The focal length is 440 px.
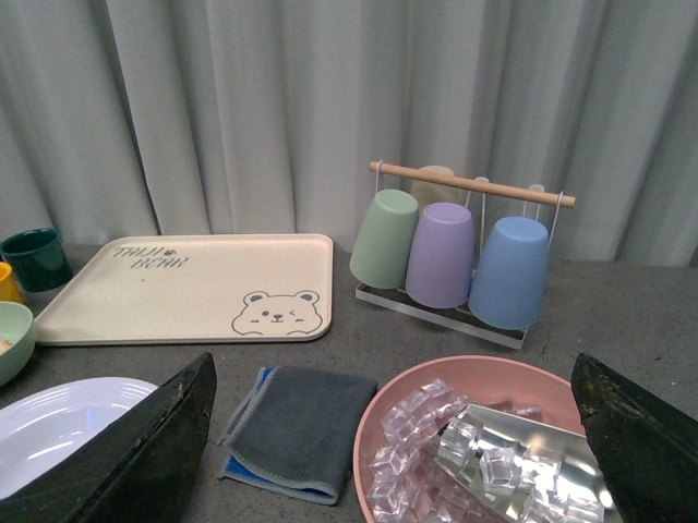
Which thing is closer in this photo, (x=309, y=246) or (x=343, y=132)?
(x=343, y=132)

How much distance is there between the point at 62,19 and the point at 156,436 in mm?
691

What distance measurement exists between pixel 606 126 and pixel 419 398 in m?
0.53

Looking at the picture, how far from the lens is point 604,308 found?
59.6 cm

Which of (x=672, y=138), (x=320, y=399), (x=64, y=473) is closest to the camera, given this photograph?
(x=64, y=473)

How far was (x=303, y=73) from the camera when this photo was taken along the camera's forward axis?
61.1cm

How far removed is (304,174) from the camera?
27.47 inches

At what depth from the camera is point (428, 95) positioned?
630 millimetres

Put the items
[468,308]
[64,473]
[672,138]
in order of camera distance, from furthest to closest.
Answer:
[672,138], [468,308], [64,473]

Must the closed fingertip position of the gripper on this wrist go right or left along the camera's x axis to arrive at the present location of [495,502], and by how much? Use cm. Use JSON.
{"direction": "right", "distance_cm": 8.6}

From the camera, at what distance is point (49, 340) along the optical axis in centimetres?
52.9

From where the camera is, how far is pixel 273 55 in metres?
0.59

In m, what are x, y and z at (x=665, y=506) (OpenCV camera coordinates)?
(0.055, 0.041, 0.074)

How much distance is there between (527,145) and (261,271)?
446 mm

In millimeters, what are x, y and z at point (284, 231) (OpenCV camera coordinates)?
(-114, -62, 759)

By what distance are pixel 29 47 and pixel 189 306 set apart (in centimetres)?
41.2

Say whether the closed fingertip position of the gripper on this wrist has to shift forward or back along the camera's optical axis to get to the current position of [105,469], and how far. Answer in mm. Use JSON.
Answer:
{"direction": "back", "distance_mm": 36}

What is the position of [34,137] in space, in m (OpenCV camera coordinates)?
(-0.494, -0.203, 0.674)

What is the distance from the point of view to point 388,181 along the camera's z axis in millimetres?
610

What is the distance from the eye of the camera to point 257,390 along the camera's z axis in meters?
0.45

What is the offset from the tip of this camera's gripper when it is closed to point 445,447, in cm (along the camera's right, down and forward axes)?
(6.0, 10.5, 20.5)

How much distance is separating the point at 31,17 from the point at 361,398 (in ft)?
2.08

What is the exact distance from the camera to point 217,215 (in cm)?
74.1

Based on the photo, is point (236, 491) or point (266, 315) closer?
point (236, 491)

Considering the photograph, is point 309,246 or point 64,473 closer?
point 64,473

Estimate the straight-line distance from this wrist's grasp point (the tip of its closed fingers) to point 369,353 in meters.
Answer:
0.43

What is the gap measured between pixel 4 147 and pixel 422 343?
688mm
